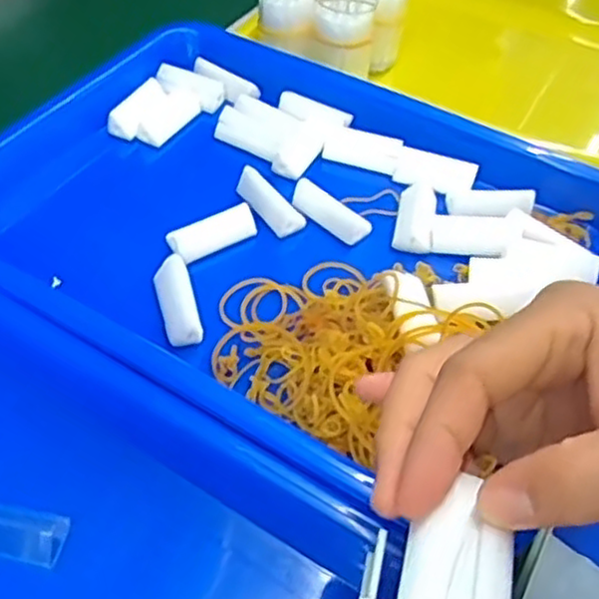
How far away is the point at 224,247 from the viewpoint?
372 millimetres

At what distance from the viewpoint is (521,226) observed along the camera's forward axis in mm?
373

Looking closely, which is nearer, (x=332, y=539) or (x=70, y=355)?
(x=332, y=539)

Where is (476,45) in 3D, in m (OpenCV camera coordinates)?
(0.155, -0.224, 0.637)

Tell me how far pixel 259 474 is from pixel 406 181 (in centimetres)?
21.2

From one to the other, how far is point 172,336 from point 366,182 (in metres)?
0.17

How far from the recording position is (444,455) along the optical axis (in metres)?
0.20

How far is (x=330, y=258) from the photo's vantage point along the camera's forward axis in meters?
0.38

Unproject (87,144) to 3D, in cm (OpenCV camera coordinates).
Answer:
(-13.3, -9.7, 43.6)

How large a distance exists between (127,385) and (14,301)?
0.07 m

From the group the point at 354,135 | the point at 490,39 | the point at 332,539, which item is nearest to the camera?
the point at 332,539

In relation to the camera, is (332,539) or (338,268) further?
(338,268)

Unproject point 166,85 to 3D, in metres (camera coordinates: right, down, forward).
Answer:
(-0.085, -0.137, 0.449)

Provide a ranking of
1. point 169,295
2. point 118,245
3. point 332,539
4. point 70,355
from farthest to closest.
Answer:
point 118,245, point 169,295, point 70,355, point 332,539

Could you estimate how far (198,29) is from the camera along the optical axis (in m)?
0.47

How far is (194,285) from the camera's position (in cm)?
35.2

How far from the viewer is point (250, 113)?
0.43 m

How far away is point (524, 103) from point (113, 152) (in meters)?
0.41

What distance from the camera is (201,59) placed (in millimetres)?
457

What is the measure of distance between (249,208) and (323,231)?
42 mm

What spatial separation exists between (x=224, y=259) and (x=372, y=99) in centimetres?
14.7

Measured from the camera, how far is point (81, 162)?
1.395 feet

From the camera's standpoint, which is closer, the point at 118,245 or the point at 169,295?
the point at 169,295
